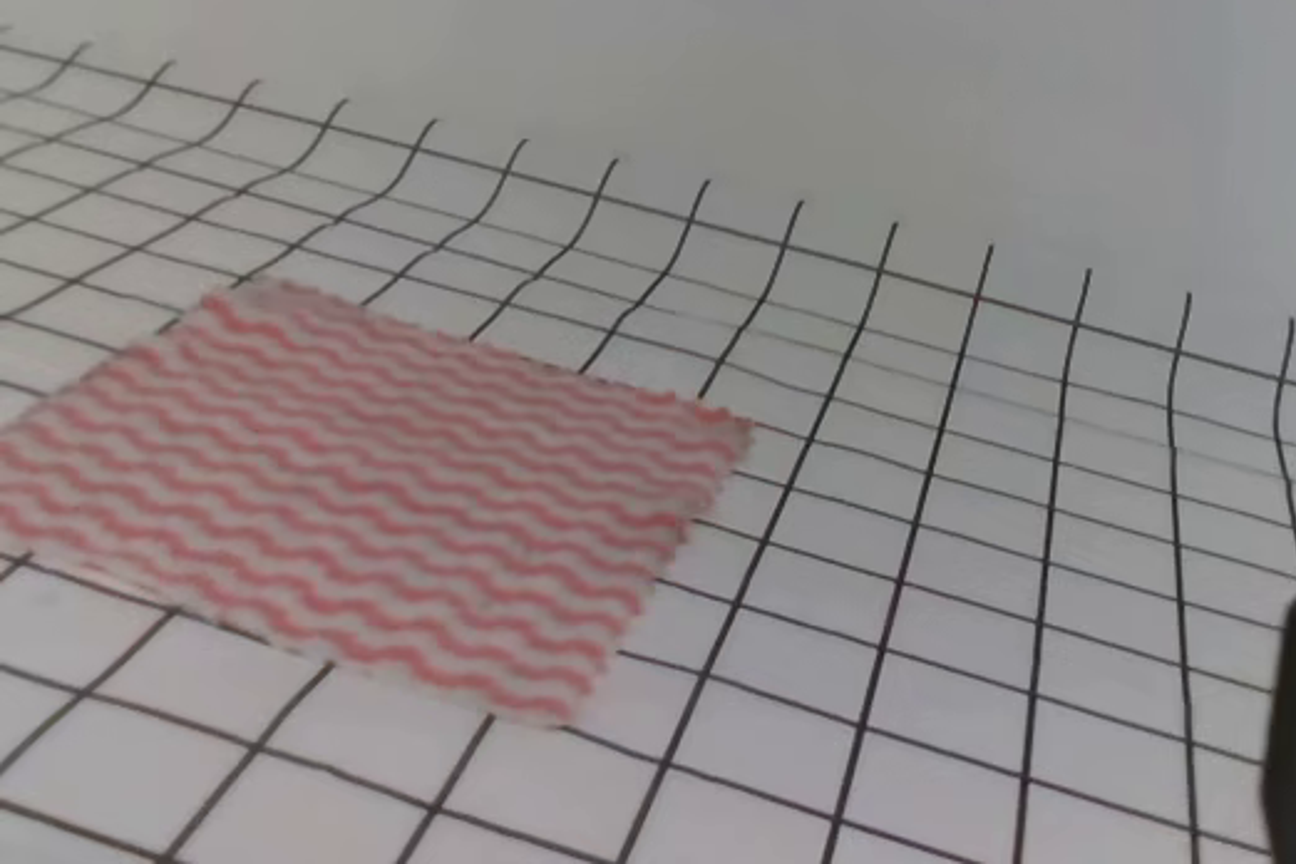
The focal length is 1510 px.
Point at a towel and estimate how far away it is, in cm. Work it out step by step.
Pixel: (351, 495)
Edges: (62, 389), (659, 576)
Apparent size = √((659 - 62)² + (576 - 389)²) = 626 px
True size ≈ 21.8 cm
Depth = focal length × true size / apparent size = 1510 × 21.8 / 626 = 52.6 cm
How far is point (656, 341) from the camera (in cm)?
63.4
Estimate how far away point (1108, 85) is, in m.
0.71
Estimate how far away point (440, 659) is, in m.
0.45
